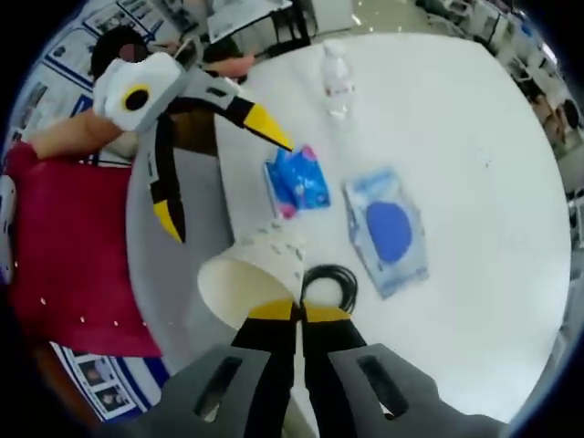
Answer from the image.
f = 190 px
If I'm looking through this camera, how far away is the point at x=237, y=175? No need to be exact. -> 40 cm
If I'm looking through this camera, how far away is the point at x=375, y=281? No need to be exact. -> 30 cm
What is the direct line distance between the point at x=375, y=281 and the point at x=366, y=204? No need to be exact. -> 14 cm
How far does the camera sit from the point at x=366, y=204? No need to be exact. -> 33 cm
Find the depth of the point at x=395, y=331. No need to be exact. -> 29 cm
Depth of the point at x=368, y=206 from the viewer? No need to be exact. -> 32 cm
